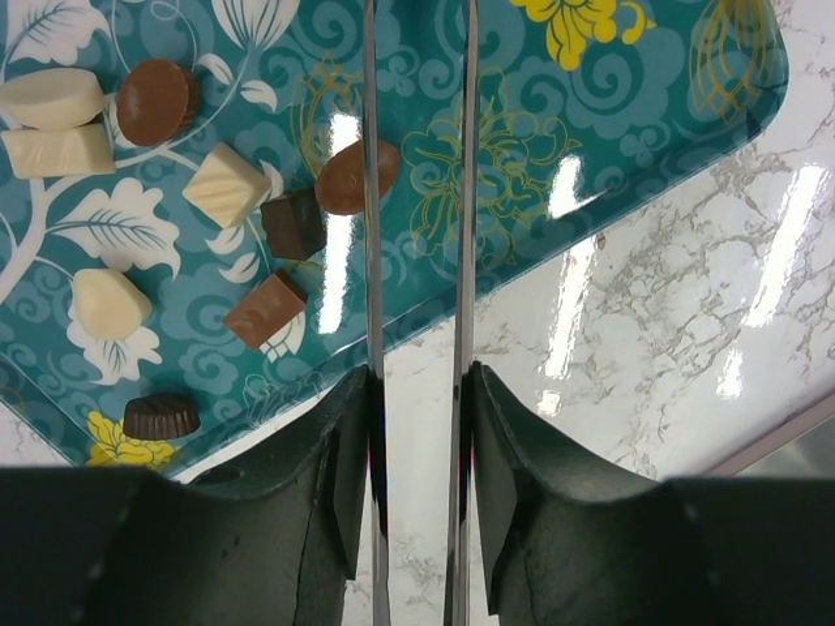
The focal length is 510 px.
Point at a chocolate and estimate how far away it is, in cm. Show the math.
Location: (158, 101)
Edges: (137, 143), (177, 64)
Size in pixels = √((177 − 137)² + (143 − 64)²) = 89 px
Actual size ≈ 3.5 cm
Depth = focal length × actual size / size in pixels = 510 × 3.5 / 89 = 20.1 cm
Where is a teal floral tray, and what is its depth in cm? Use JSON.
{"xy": [613, 98], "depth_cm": 20.6}
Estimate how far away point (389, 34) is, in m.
0.198
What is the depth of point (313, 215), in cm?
21.8
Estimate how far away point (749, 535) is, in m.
0.032
